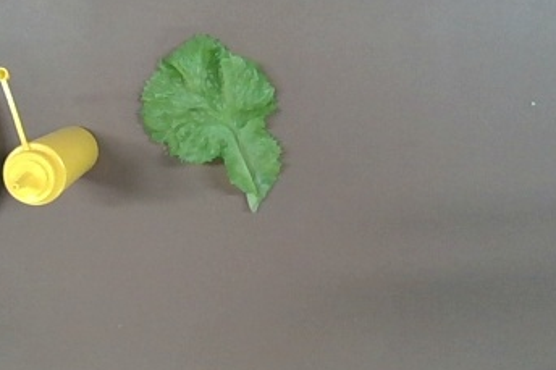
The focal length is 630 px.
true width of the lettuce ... 142mm.
